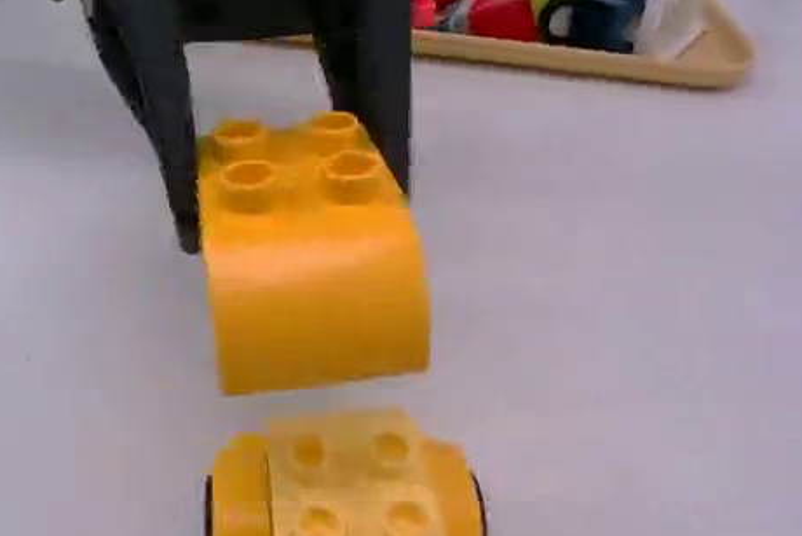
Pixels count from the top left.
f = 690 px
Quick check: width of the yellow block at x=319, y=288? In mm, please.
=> 31 mm
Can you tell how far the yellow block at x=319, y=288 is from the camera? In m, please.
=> 0.097 m
